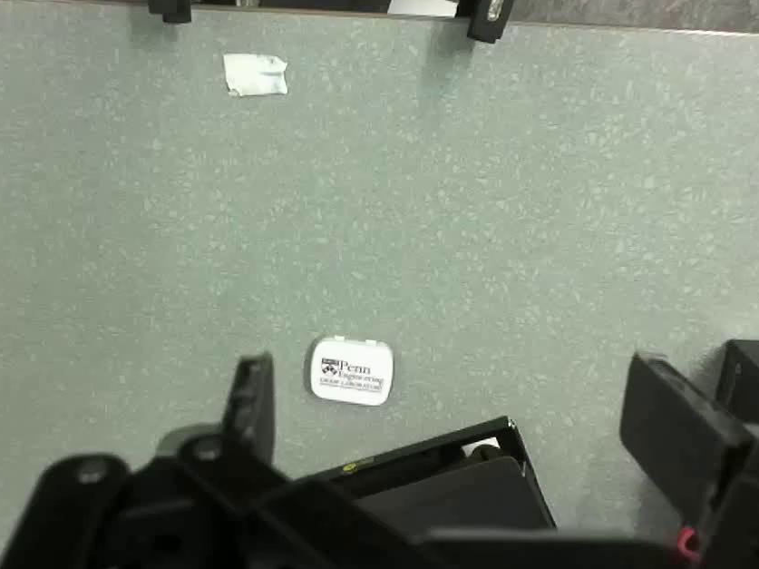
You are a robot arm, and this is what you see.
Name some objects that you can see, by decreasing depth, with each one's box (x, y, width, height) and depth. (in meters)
black box: [314, 417, 241, 121]; 0.454 m
crumpled white paper: [223, 54, 64, 42]; 0.434 m

